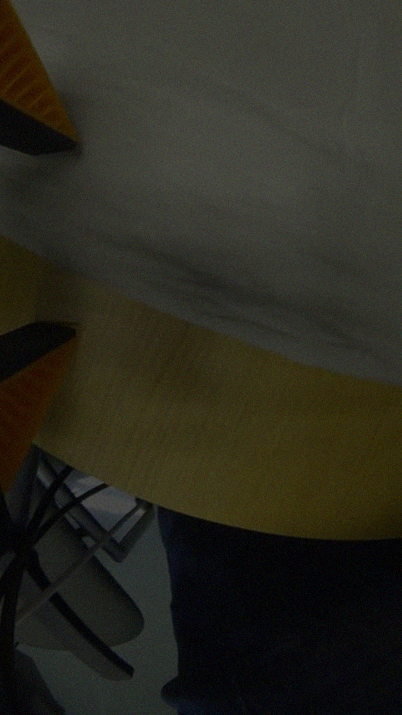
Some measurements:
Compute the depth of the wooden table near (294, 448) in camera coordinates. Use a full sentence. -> The distance from the camera to the wooden table near (294, 448) is 183 millimeters.
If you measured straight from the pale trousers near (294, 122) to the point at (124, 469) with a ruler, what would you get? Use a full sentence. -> As the crow flies, the pale trousers near (294, 122) to the point at (124, 469) is 196 millimeters.
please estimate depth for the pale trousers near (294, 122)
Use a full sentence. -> The distance between the lens and the pale trousers near (294, 122) is 145 millimeters.
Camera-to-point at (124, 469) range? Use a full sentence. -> From the lens, the point at (124, 469) is about 181 millimeters away.
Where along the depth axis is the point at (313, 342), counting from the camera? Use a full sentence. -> The estimated depth of the point at (313, 342) from the camera is 172 millimeters.
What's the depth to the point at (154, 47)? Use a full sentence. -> The distance between the lens and the point at (154, 47) is 132 millimeters.
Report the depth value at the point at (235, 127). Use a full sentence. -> The depth of the point at (235, 127) is 145 millimeters.
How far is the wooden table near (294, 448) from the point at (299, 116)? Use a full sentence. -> The Euclidean distance from the wooden table near (294, 448) to the point at (299, 116) measures 166 millimeters.
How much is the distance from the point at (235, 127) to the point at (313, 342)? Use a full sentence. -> In the real scene, the point at (235, 127) and the point at (313, 342) are separated by 111 millimeters, point to point.
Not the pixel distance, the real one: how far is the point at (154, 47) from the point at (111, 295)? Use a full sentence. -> The point at (154, 47) and the point at (111, 295) sit about 125 millimeters from each other.
